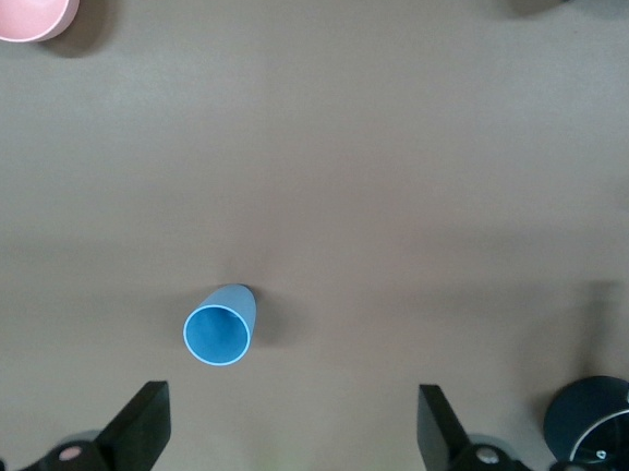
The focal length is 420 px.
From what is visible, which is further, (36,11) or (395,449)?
(395,449)

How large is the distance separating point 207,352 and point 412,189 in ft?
1.085

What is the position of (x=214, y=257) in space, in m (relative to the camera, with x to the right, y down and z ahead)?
(-0.137, 0.031, 0.583)

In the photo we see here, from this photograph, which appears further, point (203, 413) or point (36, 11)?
point (203, 413)

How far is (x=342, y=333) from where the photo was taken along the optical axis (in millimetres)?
602

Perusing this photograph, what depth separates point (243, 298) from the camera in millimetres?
550

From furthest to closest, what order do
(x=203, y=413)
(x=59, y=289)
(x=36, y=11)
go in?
1. (x=203, y=413)
2. (x=59, y=289)
3. (x=36, y=11)

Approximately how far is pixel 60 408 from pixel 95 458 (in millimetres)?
667

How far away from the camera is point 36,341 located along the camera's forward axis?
622 mm

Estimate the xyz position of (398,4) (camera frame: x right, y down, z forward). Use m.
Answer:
(0.101, -0.276, 0.501)

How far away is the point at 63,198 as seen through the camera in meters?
0.571

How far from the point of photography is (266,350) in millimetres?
613

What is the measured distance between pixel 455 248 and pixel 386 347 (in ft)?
0.567

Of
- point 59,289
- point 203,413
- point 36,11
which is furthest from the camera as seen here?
point 203,413

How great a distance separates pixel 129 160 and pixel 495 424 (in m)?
0.651

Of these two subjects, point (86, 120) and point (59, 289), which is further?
point (59, 289)

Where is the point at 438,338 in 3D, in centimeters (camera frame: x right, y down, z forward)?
(17.9, 14.8, 59.9)

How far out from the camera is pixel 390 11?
19.81 inches

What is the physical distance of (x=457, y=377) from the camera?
2.010 ft

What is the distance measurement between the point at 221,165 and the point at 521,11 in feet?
1.354

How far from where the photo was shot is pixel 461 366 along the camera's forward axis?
60.8 centimetres

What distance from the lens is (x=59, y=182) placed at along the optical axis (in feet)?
1.857

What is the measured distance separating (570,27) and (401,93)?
0.706 feet
